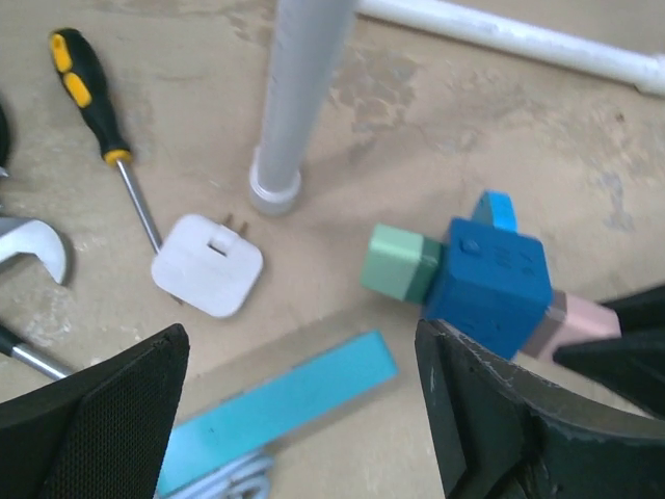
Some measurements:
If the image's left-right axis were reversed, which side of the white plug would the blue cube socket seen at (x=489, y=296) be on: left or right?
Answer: left
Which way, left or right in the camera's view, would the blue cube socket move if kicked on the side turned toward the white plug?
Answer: right
